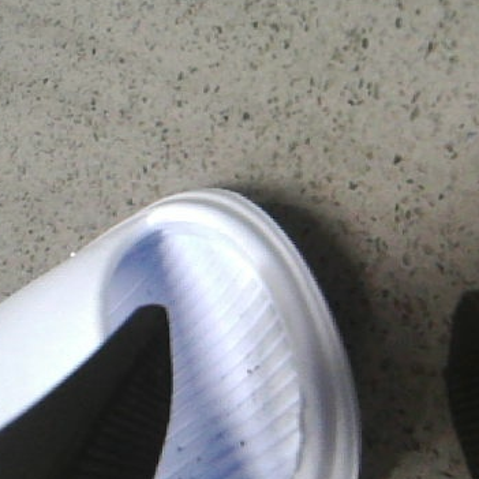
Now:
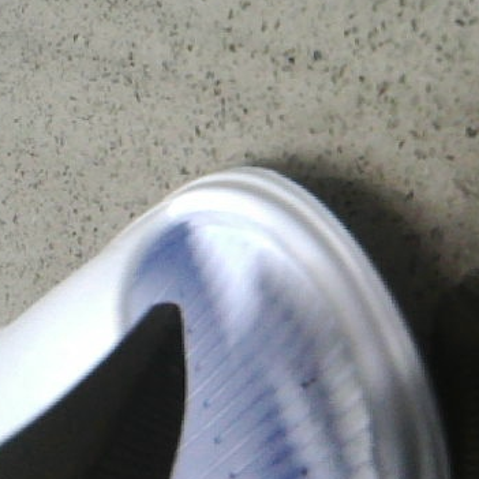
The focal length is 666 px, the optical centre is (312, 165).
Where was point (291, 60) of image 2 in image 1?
[225, 118]
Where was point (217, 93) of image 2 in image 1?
[164, 139]
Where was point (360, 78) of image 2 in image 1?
[277, 137]
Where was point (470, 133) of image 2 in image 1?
[352, 186]
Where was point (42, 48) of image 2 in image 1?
[14, 87]
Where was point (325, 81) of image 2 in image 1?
[250, 137]
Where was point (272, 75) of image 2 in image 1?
[209, 129]
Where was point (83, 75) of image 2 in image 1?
[49, 114]
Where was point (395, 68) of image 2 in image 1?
[302, 132]
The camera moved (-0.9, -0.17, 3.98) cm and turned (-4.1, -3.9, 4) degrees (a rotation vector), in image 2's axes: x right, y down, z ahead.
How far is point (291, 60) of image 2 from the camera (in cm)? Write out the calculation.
Match in image 1: (225, 118)
Lens distortion: small
With the camera's turn undone = (225, 118) rotated by (4.1, 3.9, -4) degrees = (266, 75)
Parallax in x = 266 - 291 = -25 px
Pixels from centre = 266 - 312 = -46 px
Depth = (focal length · move right - pixels from centre · move ahead) / parallax = (666 · (-0.9) - (-46) · 3.98) / (-25) = (-599.4 - (-183.08)) / (-25) = -416.32 / (-25) = 16.7 cm
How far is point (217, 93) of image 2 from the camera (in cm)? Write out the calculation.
Match in image 1: (164, 139)
Lens distortion: small
With the camera's turn undone = (164, 139) rotated by (4.1, 3.9, -4) degrees = (207, 100)
Parallax in x = 207 - 217 = -10 px
Pixels from centre = 207 - 312 = -105 px
Depth = (focal length · move right - pixels from centre · move ahead) / parallax = (666 · (-0.9) - (-105) · 3.98) / (-10) = (-599.4 - (-417.9)) / (-10) = -181.5 / (-10) = 18.1 cm
